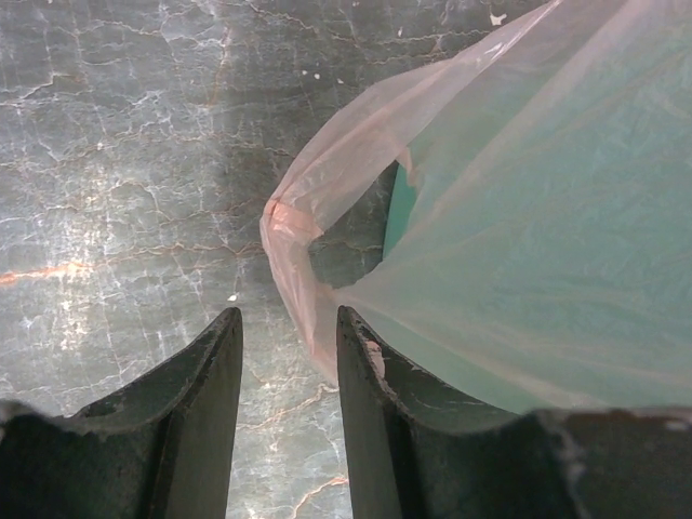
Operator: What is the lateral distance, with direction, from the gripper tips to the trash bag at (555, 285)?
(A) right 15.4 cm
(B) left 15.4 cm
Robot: (A) right 15.4 cm
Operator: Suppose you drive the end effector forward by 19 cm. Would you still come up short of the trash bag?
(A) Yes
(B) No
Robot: (B) No
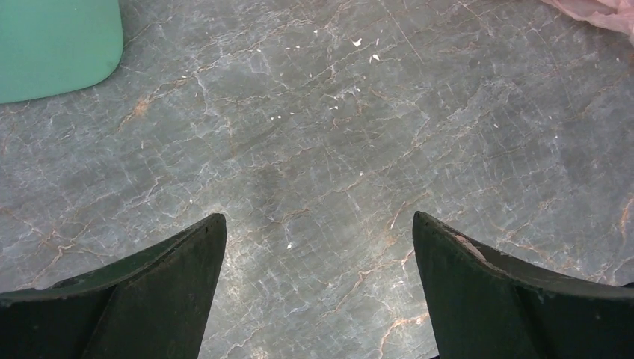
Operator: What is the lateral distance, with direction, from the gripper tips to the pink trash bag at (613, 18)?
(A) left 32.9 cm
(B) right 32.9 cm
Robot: (B) right 32.9 cm
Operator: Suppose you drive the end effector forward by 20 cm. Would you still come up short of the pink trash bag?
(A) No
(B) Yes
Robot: (B) Yes
